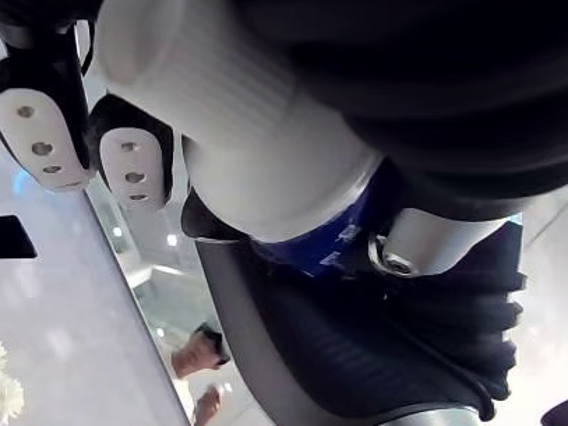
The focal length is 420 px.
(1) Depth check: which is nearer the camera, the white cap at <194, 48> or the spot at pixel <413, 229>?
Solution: I'd say the white cap at <194, 48>.
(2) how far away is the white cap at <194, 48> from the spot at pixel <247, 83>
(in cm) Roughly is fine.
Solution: ~1 centimetre
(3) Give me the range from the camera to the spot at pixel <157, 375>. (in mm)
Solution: Somewhere near 519 millimetres.
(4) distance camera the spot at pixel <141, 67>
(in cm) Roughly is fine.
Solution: Its depth is about 6 centimetres.
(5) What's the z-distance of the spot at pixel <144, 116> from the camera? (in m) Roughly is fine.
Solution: Close to 0.09 metres.
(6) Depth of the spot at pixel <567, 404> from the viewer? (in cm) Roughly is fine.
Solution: Roughly 15 centimetres.
